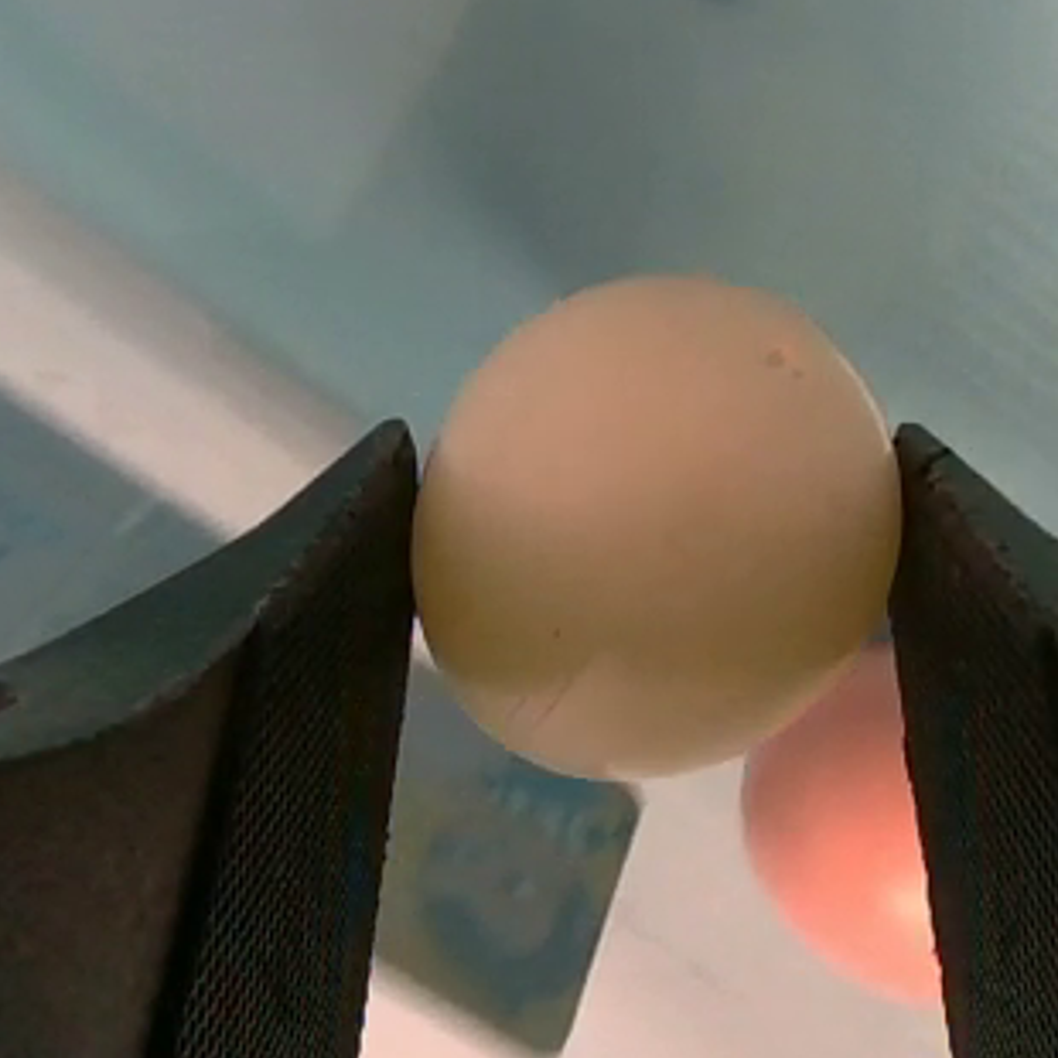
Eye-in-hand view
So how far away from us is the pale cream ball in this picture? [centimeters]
In camera coordinates, the pale cream ball has a depth of 12.4 centimetres.
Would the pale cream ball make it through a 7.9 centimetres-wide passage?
Yes
